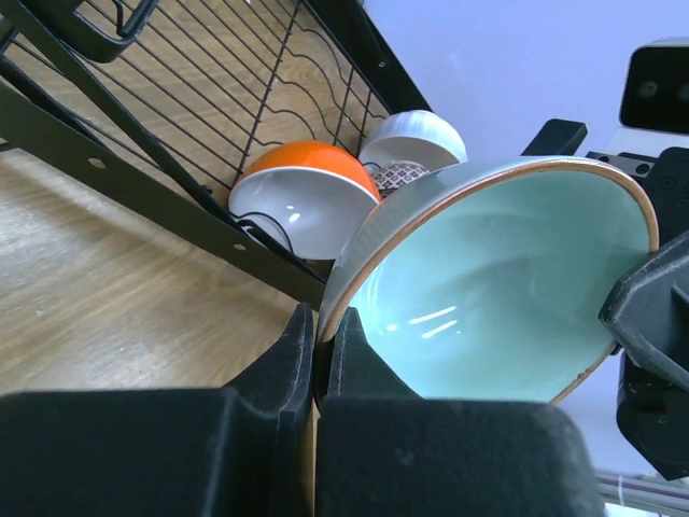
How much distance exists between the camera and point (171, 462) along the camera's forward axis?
0.101ft

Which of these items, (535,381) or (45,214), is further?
(45,214)

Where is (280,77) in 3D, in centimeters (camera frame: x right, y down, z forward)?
(-6.5, -18.1, 40.7)

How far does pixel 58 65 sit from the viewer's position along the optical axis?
6.31 inches

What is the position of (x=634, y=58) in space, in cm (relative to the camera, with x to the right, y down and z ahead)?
(14.8, -10.6, 21.5)

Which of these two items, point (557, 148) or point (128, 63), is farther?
point (128, 63)

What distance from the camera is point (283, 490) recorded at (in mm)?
63

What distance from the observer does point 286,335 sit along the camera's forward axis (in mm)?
113

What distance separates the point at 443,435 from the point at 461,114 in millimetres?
612

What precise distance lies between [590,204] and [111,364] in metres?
0.273

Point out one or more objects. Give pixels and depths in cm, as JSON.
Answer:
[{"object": "white bowl", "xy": [415, 131], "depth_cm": 40.7}, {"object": "orange mug", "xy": [307, 189], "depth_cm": 30.4}]

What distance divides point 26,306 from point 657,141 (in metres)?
0.362

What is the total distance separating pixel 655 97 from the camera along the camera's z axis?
0.215m

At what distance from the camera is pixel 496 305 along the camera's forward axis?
0.566ft

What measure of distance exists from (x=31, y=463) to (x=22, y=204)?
262 millimetres

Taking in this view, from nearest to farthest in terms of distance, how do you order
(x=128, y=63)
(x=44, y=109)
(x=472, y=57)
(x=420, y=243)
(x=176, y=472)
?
(x=176, y=472) < (x=420, y=243) < (x=44, y=109) < (x=128, y=63) < (x=472, y=57)

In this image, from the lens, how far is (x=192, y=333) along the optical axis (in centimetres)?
30.8

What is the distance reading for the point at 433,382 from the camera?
16.9cm
